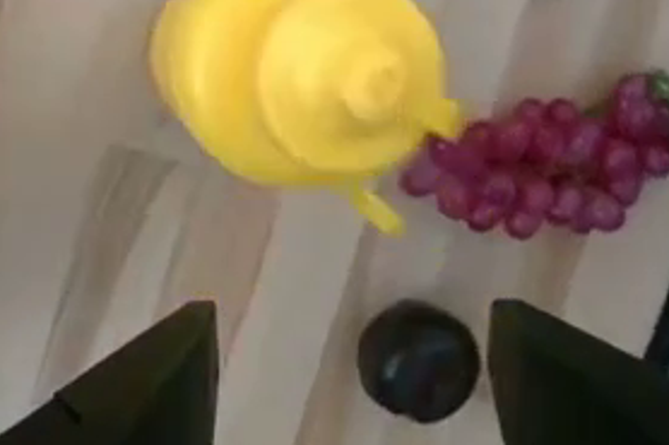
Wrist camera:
Suppose the picture is spun 180°: on which side of the dark plum near [422, 359] does the bottle near [294, 66] land, left or right?
[A] right
[B] left
=> A
Reading the picture downward from its upper edge, which comes last, the dark plum near [422, 359] or the bottle near [294, 66]?
[A] the bottle
[B] the dark plum
=> B
If a depth image from this camera shows near things brighter, would the dark plum near [422, 359] appear brighter than the bottle near [294, 66]?
[A] no
[B] yes
=> A
Wiping the photo from its left edge toward its right edge, which gets reached sooner, the bottle near [294, 66] or the dark plum near [422, 359]?
[A] the bottle
[B] the dark plum
=> A
